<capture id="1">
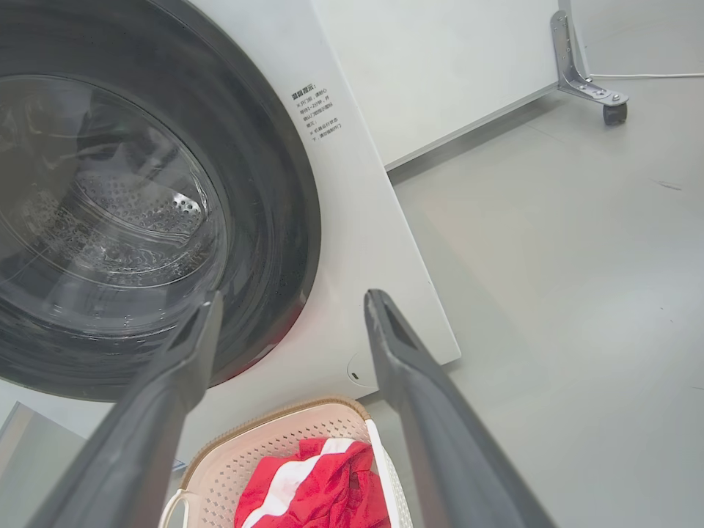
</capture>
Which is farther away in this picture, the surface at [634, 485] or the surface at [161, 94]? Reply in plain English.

Between the surface at [634, 485] and the surface at [161, 94], the one lying at greater depth is the surface at [634, 485].

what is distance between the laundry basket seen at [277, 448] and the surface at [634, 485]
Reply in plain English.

A string stretched from the laundry basket seen at [277, 448] to the surface at [634, 485] would measure 414 mm.

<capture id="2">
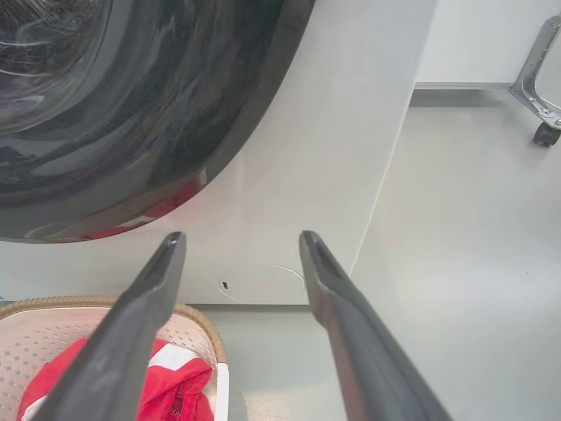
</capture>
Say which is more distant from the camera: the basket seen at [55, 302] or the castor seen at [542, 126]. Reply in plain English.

When the basket seen at [55, 302] and the castor seen at [542, 126] are compared by camera distance, the farther is the castor.

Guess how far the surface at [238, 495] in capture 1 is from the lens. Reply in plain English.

The scene depth at the surface at [238, 495] in capture 1 is 492 mm.

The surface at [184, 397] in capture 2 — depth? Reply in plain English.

The picture puts the surface at [184, 397] in capture 2 at a depth of 282 mm.

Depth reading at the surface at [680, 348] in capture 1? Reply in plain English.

From where the picture was taken, the surface at [680, 348] in capture 1 is about 458 mm away.

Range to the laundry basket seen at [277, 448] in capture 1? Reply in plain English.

From the lens, the laundry basket seen at [277, 448] in capture 1 is about 488 mm away.

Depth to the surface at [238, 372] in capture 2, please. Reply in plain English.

By my estimate, the surface at [238, 372] in capture 2 is 352 mm from the camera.

